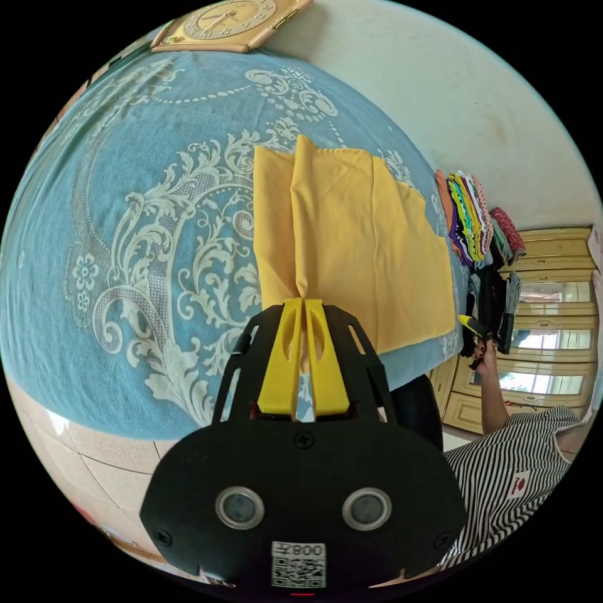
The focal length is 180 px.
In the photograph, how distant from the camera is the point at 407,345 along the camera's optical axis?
0.52m

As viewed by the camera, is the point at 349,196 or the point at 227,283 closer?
the point at 227,283

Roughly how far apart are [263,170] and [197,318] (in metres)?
0.27

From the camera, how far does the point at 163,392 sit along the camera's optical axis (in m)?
0.19

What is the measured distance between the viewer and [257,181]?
0.823 feet

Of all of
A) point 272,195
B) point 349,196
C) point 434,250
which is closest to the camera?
point 272,195

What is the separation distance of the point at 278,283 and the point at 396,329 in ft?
1.28

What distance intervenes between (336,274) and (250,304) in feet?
0.62

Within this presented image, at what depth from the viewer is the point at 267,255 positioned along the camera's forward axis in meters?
0.26

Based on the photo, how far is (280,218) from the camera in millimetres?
275

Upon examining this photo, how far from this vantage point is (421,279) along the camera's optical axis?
559 millimetres

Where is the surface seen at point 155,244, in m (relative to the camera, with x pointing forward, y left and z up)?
(0.190, 0.212, 0.090)

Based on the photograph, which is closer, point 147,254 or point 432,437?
point 147,254

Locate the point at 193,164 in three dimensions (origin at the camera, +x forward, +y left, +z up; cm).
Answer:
(20.8, 18.8, 24.4)

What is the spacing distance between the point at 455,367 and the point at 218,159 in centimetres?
287.8

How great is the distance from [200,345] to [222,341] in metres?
0.03

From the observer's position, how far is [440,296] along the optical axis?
65.3 cm

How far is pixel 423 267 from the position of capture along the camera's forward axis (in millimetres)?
570

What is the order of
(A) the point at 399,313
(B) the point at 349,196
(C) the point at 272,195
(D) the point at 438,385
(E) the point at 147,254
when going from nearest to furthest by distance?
(E) the point at 147,254 → (C) the point at 272,195 → (B) the point at 349,196 → (A) the point at 399,313 → (D) the point at 438,385

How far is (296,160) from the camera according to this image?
0.28m

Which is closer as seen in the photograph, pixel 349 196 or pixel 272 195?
pixel 272 195

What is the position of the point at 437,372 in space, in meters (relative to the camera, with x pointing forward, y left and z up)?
(1.963, -1.906, -0.935)

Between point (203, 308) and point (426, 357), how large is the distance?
0.80 metres
